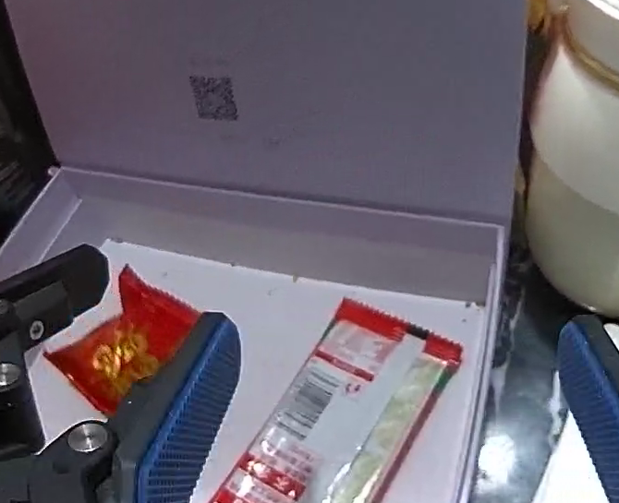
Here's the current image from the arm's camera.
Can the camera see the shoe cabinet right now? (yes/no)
No
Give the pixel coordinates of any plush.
Plush not visible
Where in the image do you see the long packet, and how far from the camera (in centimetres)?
column 319, row 462, 20.4 cm
